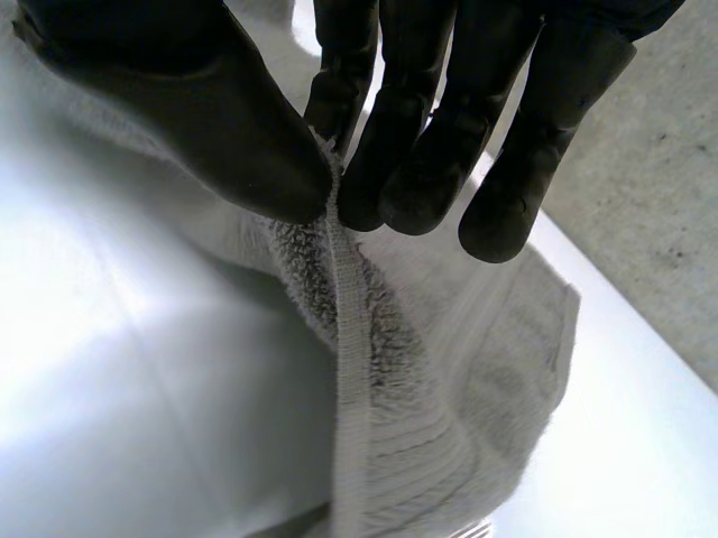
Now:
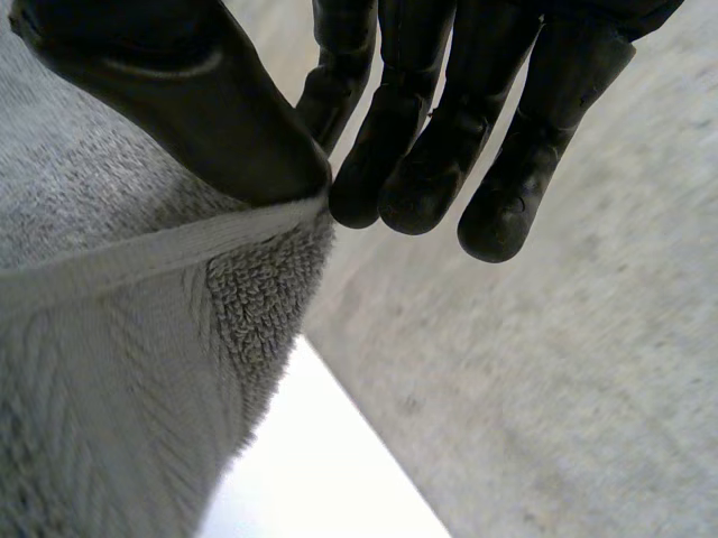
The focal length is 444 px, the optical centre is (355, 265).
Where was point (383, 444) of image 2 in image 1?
[629, 305]
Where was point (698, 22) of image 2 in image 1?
out of view
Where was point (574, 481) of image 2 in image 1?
out of view
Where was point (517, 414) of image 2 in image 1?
out of view
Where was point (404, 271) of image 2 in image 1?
[673, 82]
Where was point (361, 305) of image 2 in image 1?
[601, 137]
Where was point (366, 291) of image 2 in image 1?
[609, 119]
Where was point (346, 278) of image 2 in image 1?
hidden
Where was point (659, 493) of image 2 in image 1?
out of view
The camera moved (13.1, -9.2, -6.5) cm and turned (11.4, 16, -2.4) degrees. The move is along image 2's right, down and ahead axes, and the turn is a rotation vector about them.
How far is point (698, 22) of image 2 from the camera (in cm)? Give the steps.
In image 1: out of view, so can't triangulate
Depth by eye ≈ 50.2 cm
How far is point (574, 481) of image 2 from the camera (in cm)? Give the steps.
In image 1: out of view, so can't triangulate
Depth by eye ≈ 54.0 cm
